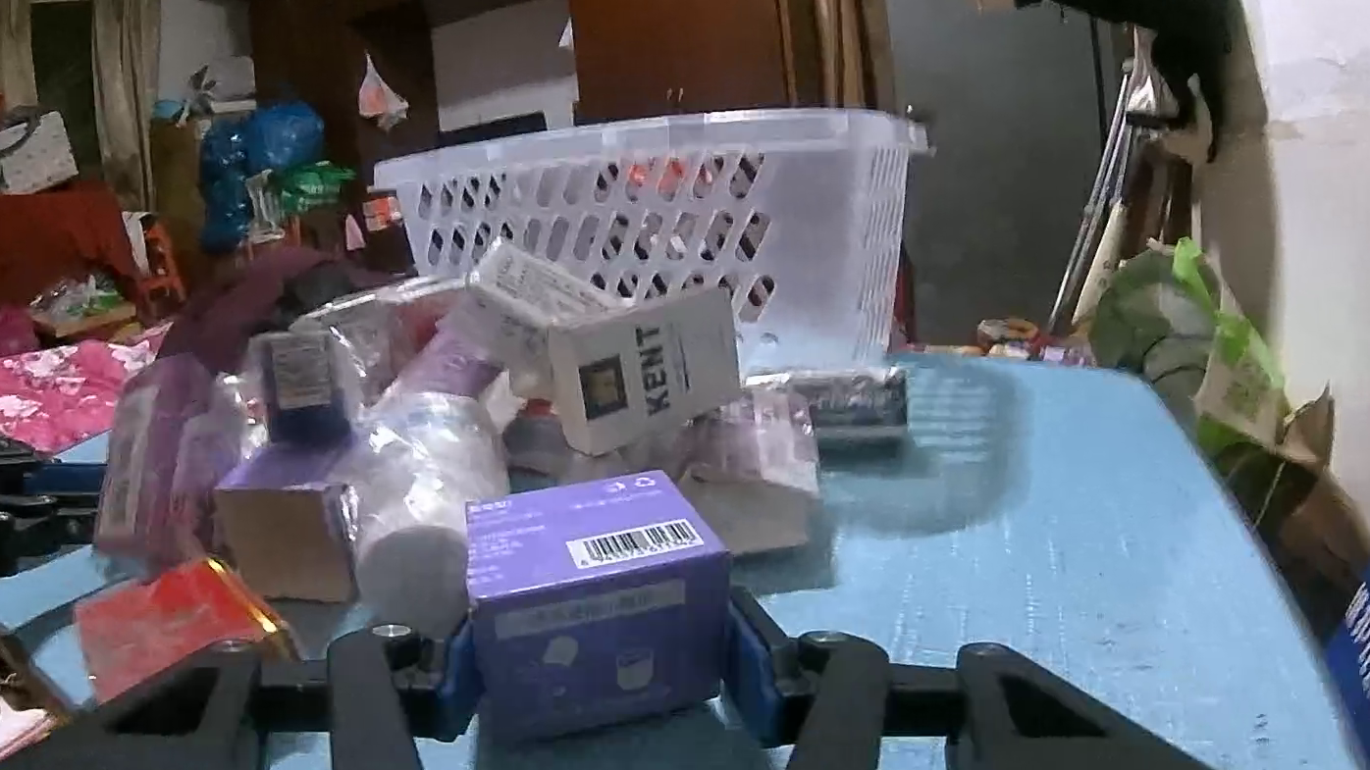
est. distance the purple pack at <603, 585> to the white basket at <776, 204> (m): 0.213
the purple pack at <603, 585> aperture needed (m): 0.042
larger camera distance the purple pack at <603, 585> or the white basket at <776, 204>: white basket
